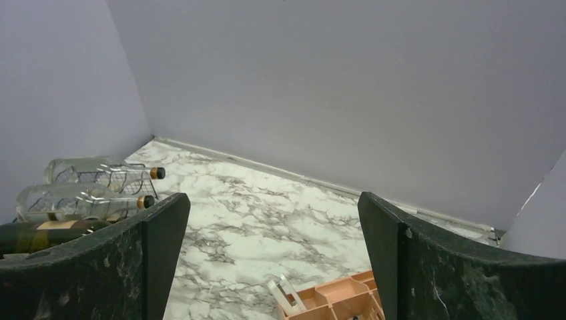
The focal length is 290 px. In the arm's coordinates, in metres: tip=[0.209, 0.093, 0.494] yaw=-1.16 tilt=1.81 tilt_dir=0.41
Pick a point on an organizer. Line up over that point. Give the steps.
Organizer: pixel (331, 307)
Going straight down, the gripper lands: below the image
Offset right in the image ~ 0.094 m
Offset up in the image ~ 0.145 m
Image right, in the arm's axes = (cos(yaw), sin(yaw)) = (cos(-1.16), sin(-1.16)) = (0.399, -0.917)
Image up, in the arm's axes = (-sin(yaw), cos(yaw)) = (0.917, 0.399)
Move = offset right * image right + offset up * image up = 0.094 * (0.399, -0.917) + 0.145 * (0.917, 0.399) = (0.170, -0.028) m
Target = tip + move = (0.209, 0.093) + (0.170, -0.028) = (0.379, 0.065) m
Length of the move = sqrt(0.170**2 + (-0.028)**2) = 0.172 m
Lined up before the move (within 0.02 m)? 0.172 >= 0.02, so no
